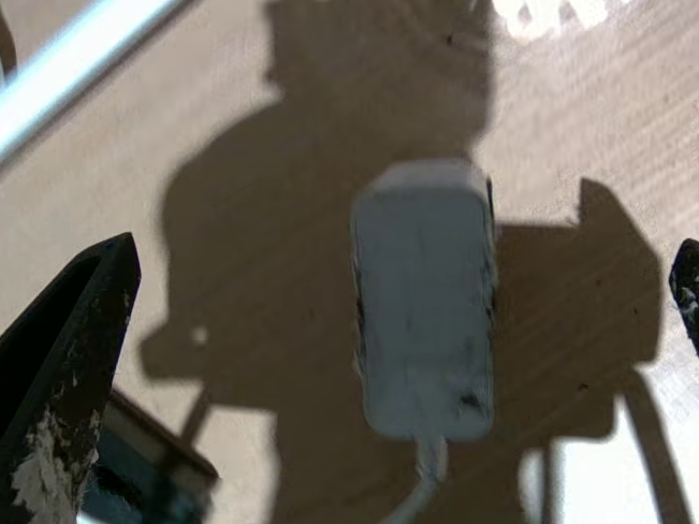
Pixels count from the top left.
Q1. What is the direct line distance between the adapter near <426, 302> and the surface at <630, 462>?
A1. 8.2 cm

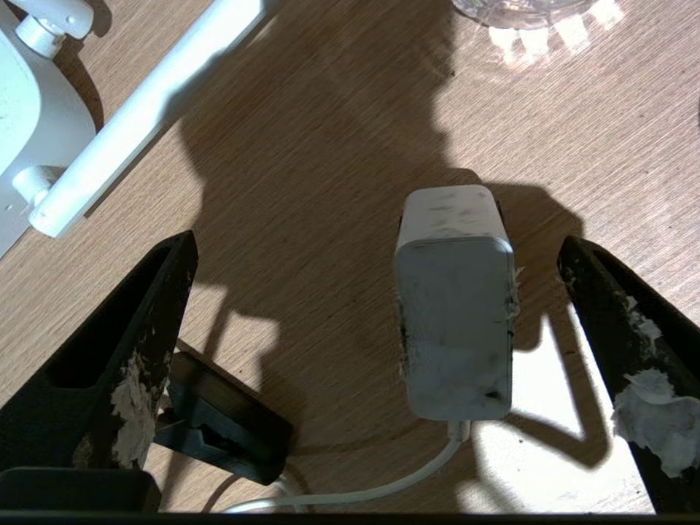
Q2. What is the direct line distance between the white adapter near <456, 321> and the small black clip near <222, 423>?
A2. 9.7 cm

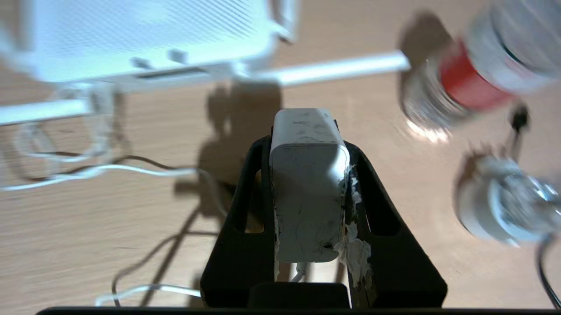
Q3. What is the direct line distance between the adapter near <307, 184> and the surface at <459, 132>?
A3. 23.9 cm

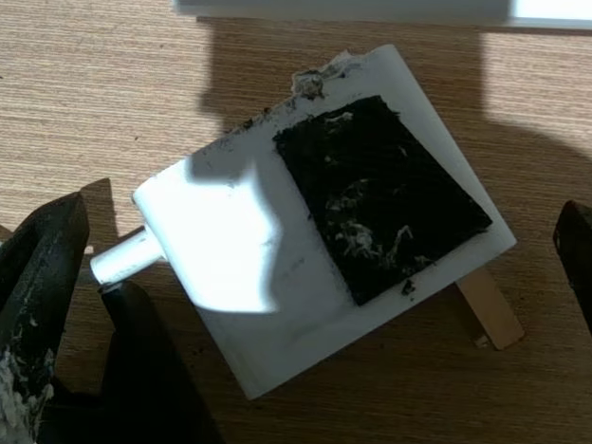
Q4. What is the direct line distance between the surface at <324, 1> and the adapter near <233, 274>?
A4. 5.4 cm

